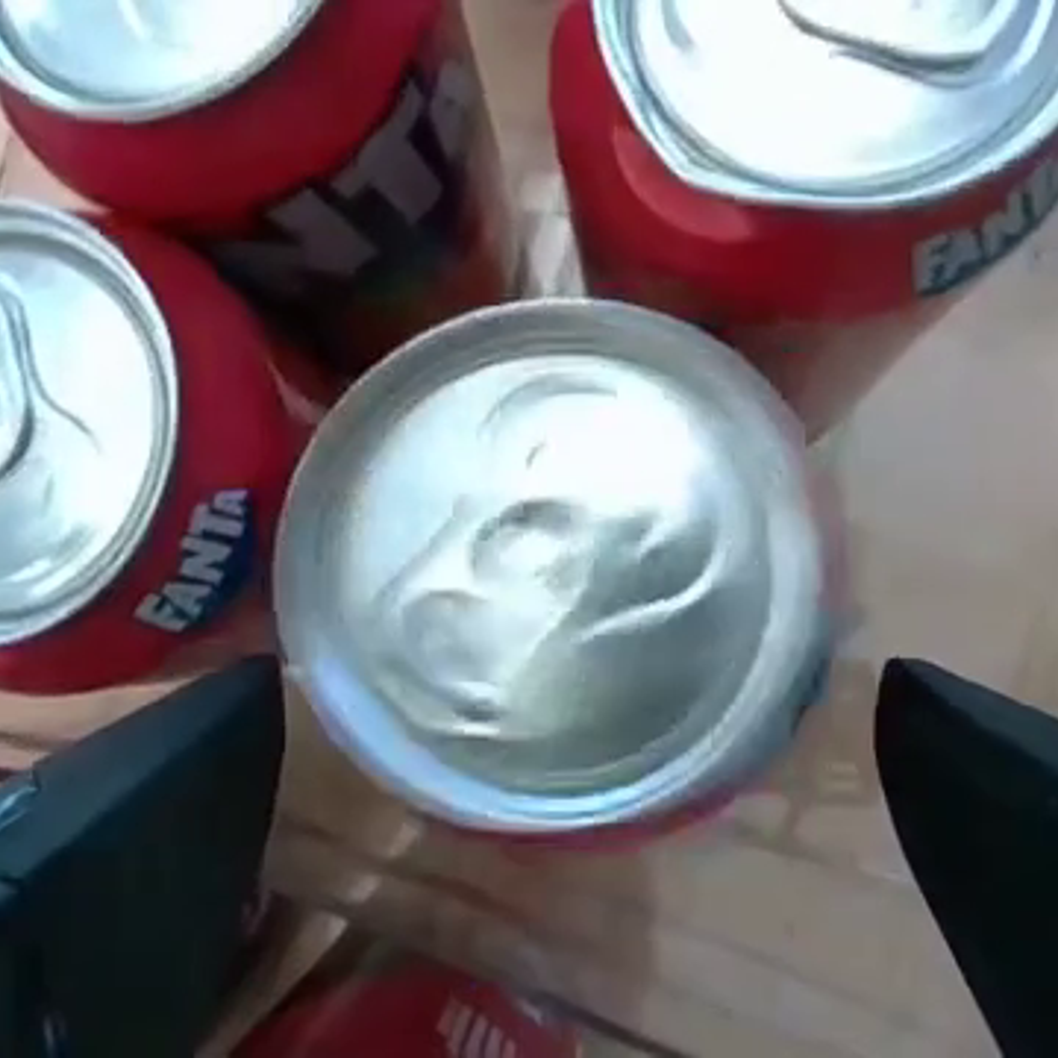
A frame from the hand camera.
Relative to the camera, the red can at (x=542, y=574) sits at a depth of 95 millimetres.
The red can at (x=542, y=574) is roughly 57 millimetres across.
